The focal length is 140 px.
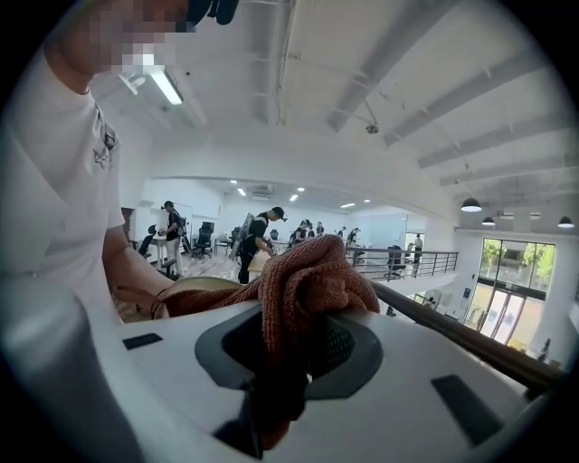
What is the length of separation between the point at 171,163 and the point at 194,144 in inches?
25.36

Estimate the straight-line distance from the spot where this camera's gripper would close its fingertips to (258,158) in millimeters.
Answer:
2813

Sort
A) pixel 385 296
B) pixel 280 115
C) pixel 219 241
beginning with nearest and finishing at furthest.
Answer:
pixel 385 296 < pixel 280 115 < pixel 219 241

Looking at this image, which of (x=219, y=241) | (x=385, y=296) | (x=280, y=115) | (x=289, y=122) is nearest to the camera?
(x=385, y=296)

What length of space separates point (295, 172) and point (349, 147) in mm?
1462

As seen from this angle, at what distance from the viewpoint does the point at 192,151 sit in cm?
219.1

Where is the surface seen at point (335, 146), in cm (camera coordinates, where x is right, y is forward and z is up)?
(95.6, 265.9, 182.9)

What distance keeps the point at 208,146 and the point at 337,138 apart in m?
2.774

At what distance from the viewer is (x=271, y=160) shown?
97.74 inches

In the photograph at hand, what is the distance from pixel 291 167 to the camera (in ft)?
8.392

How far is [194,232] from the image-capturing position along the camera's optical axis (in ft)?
14.457

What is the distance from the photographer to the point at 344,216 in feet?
19.560

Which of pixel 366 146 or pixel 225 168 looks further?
pixel 366 146

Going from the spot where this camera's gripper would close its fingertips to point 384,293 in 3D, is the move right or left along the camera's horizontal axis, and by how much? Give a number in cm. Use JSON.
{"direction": "right", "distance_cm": 55.3}

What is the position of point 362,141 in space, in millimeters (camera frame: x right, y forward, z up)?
(1724, 2769, 2162)

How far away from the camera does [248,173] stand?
242.9 cm

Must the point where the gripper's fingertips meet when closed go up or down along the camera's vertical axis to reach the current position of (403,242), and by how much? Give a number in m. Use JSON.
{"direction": "down", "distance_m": 0.440}

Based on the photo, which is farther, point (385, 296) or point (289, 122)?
point (289, 122)

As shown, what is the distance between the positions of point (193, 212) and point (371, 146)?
5.849 meters

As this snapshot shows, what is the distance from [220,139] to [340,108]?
243.6 cm

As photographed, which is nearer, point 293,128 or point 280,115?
point 280,115

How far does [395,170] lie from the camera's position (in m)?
2.946

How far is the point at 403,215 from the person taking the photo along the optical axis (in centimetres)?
456.5

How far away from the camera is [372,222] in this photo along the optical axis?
559.5cm

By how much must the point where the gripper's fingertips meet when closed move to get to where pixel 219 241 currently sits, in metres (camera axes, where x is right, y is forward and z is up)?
(-2.928, 5.031, -0.438)

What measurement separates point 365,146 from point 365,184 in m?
1.009

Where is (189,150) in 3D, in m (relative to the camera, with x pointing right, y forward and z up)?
(-2.104, 2.179, 1.635)
